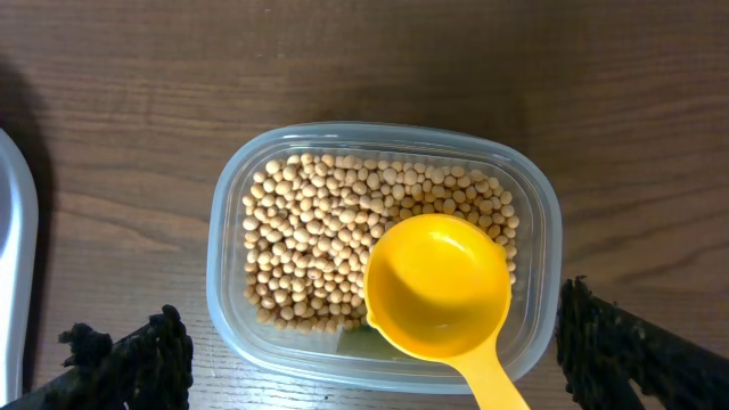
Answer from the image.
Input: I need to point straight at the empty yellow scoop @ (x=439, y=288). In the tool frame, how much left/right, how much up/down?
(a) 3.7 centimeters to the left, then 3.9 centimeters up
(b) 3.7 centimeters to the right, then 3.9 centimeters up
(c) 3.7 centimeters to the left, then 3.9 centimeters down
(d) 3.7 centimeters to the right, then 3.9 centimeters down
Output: (d)
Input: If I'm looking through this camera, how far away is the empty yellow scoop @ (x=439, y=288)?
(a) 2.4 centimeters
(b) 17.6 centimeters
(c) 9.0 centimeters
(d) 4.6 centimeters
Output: (b)
